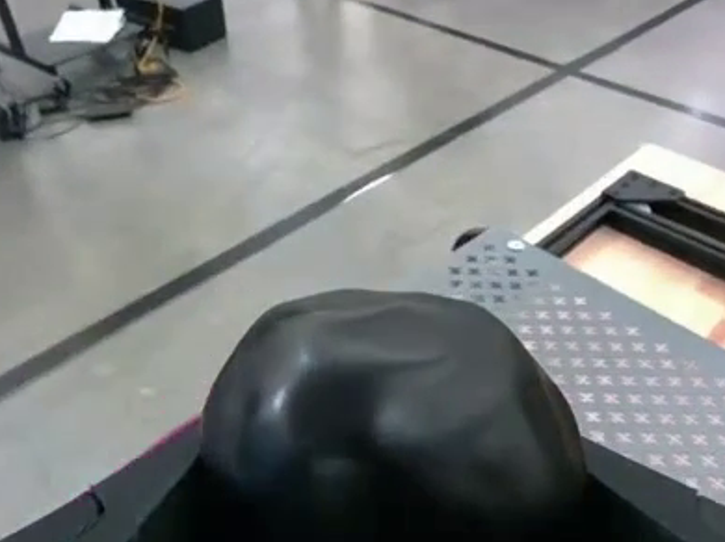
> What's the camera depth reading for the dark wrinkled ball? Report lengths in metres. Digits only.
0.071
